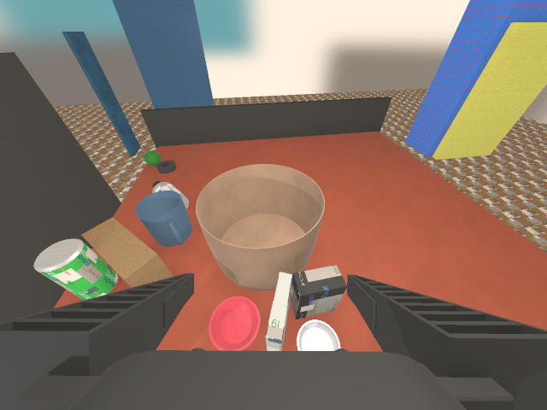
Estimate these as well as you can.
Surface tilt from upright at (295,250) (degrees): 1°
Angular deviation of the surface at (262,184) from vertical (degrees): 2°
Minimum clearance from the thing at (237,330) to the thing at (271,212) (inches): 1 inch
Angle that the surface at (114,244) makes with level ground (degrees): 0°
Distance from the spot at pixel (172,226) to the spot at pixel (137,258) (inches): 4 inches
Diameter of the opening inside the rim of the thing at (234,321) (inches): 3 inches
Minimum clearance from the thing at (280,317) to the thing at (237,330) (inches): 1 inch
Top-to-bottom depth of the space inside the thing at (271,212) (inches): 6 inches
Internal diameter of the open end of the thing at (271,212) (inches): 9 inches
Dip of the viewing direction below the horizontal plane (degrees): 42°
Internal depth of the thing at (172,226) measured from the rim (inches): 4 inches
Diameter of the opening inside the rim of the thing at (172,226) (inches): 4 inches
